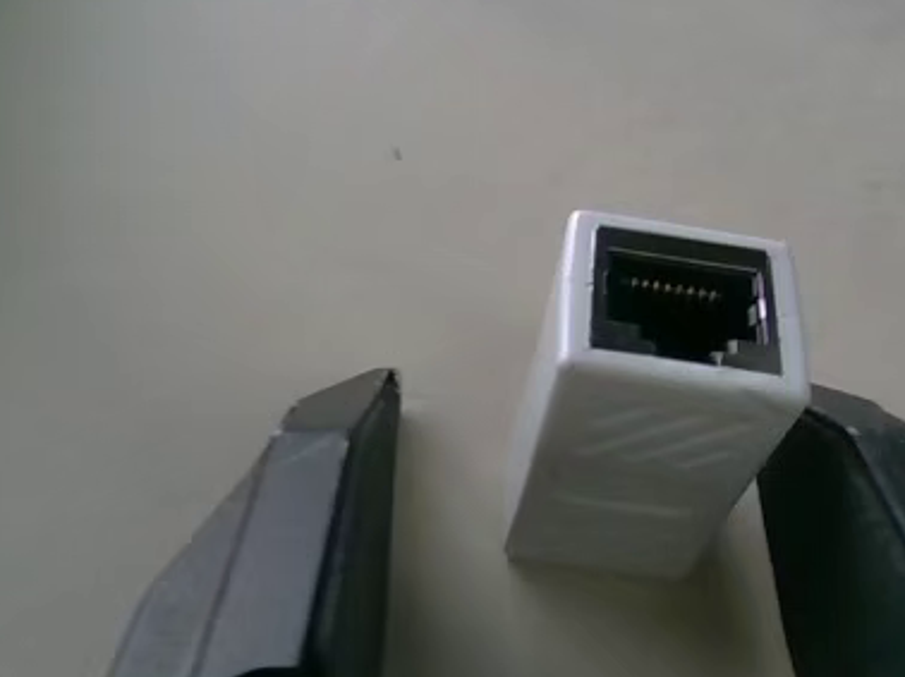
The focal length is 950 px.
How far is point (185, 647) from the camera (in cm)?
6.3
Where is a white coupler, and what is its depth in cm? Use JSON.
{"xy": [654, 400], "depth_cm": 8.0}
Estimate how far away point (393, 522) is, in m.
0.100
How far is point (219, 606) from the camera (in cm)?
6.5
